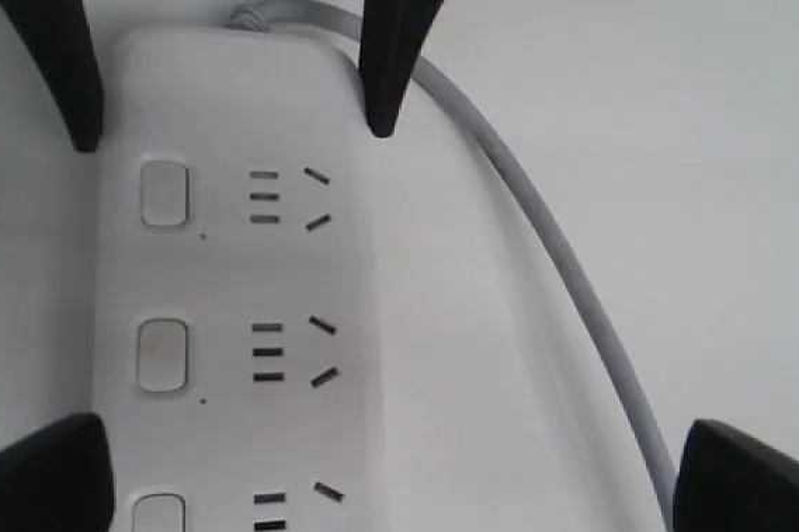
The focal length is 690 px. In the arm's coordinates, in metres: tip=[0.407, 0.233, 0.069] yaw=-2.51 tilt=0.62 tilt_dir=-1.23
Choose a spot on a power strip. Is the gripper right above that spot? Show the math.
Power strip: at (225, 421)
Spot straight below the gripper: (344, 492)
Gap right in the image ≈ -0.030 m
Gap up in the image ≈ 0.015 m
Image right, in the arm's axes = (cos(yaw), sin(yaw)) = (cos(-2.51), sin(-2.51)) = (-0.807, -0.590)
Image up, in the arm's axes = (-sin(yaw), cos(yaw)) = (0.590, -0.807)
Move = gap right × image right + gap up × image up = -0.030 × (-0.807, -0.590) + 0.015 × (0.590, -0.807) = (0.033, 0.006) m
New position = tip + move = (0.407, 0.233) + (0.033, 0.006) = (0.440, 0.239) m
Distance to move = √(0.033² + 0.006²) = 0.034 m
Lined up (within 0.02 m)? 0.034 ≥ 0.02, so no
